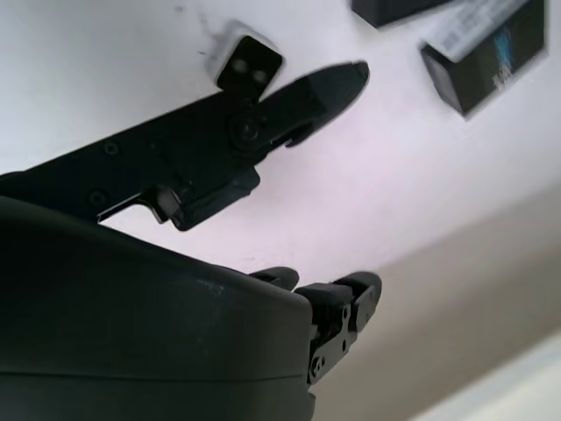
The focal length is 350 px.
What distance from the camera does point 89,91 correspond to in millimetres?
223

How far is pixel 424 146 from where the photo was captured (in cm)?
39.9

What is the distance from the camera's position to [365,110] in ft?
1.07

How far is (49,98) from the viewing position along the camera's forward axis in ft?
0.71

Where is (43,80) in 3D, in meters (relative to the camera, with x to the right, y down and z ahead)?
(-0.150, -0.080, 0.208)

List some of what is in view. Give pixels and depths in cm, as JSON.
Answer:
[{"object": "lid", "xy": [492, 58], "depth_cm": 31.6}]

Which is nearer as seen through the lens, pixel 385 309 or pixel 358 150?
pixel 358 150

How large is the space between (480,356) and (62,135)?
2.004 feet

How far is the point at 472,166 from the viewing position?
1.536 feet

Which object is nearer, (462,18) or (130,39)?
(130,39)

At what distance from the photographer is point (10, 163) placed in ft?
0.77

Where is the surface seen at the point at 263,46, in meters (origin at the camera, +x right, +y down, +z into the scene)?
(-0.017, -0.117, 0.244)

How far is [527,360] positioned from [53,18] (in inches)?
27.13

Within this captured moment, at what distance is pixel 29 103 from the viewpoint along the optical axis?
0.21 m

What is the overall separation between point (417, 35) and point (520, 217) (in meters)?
0.45

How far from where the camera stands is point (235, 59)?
0.794 ft

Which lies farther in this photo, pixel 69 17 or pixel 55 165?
pixel 69 17

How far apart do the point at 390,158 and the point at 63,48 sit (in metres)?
0.31
